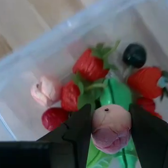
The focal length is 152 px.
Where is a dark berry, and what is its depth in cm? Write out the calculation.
Location: (135, 54)
Edge pixels: (130, 66), (139, 44)
Span in pixels = √((139 − 130)² + (66 − 44)²) = 24 px
True span ≈ 2.3 cm
Distance from the camera = focal length × true span ÷ span in pixels = 152 × 2.3 ÷ 24 = 14.6 cm
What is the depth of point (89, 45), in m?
0.155
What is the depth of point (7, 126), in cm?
15.1
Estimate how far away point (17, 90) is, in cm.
15.0
